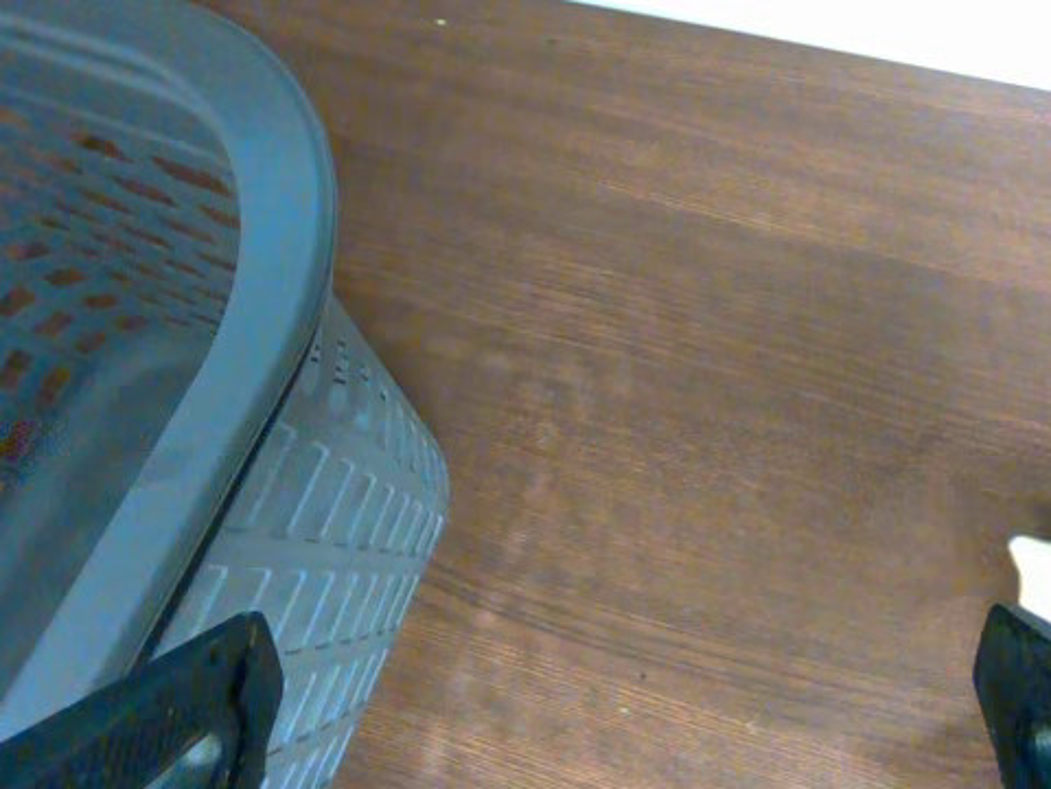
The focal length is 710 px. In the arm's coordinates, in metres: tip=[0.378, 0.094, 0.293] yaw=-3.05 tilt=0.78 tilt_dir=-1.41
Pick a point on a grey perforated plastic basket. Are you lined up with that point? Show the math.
Grey perforated plastic basket: pixel (189, 470)
Going straight down, the gripper lands at: (664, 637)
Gap right in the image ≈ -0.084 m
Gap up in the image ≈ 0.030 m
Image right, in the arm's axes = (cos(yaw), sin(yaw)) = (cos(-3.05), sin(-3.05)) = (-0.996, -0.091)
Image up, in the arm's axes = (-sin(yaw), cos(yaw)) = (0.091, -0.996)
Move = gap right × image right + gap up × image up = -0.084 × (-0.996, -0.091) + 0.030 × (0.091, -0.996) = (0.086, -0.022) m
Goal = tip + move = (0.378, 0.094) + (0.086, -0.022) = (0.464, 0.072) m
Length of the move = √(0.086² + (-0.022)²) = 0.089 m
Lined up (within 0.02 m)? 0.089 ≥ 0.02, so no
